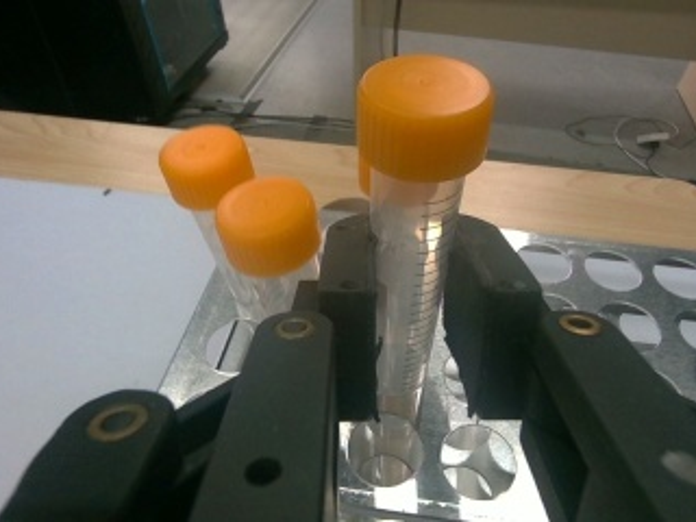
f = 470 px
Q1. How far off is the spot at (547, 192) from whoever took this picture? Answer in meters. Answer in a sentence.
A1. The spot at (547, 192) appears at a camera distance of 0.325 m.

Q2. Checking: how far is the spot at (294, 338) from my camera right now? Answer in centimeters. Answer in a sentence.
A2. The spot at (294, 338) is at a depth of 7.1 cm.

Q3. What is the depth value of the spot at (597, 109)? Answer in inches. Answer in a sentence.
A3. The spot at (597, 109) has a depth from the camera of 65.5 in.

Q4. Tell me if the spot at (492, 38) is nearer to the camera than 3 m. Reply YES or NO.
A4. YES

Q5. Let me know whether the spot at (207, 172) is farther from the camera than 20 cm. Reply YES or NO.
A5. NO

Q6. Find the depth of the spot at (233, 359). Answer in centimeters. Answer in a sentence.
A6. The spot at (233, 359) has a depth from the camera of 13.9 cm.

